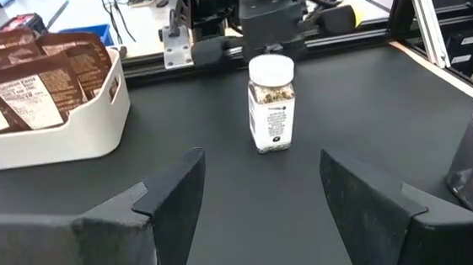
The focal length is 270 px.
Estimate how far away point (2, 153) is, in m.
0.307
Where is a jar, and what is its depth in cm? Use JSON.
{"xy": [271, 91], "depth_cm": 27.2}
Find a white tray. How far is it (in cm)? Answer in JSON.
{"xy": [85, 139], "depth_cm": 30.9}
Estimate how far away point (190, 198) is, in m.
0.084
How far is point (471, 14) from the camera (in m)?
0.560
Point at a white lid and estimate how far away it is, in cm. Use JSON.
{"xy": [271, 66], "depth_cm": 27.3}
